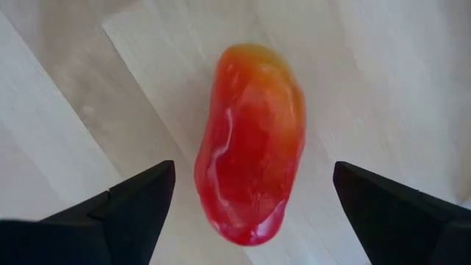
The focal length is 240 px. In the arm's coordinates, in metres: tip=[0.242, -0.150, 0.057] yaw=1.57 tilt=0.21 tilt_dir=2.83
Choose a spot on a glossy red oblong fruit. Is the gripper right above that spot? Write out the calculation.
Glossy red oblong fruit: pixel (252, 144)
Where the gripper would land: (253, 163)
Offset right in the image ≈ 0.000 m
Offset up in the image ≈ 0.009 m
Image right, in the arm's axes = (cos(yaw), sin(yaw)) = (cos(1.57), sin(1.57)) = (0.001, 1.000)
Image up, in the arm's axes = (-sin(yaw), cos(yaw)) = (-1.000, 0.001)
Move = offset right * image right + offset up * image up = 0.000 * (0.001, 1.000) + 0.009 * (-1.000, 0.001) = (-0.009, 0.000) m
Target = tip + move = (0.242, -0.150) + (-0.009, 0.000) = (0.233, -0.150) m
Distance to move = sqrt((-0.009)^2 + 0.000^2) = 0.009 m
Lined up (within 0.02 m)? 0.009 < 0.02, so yes
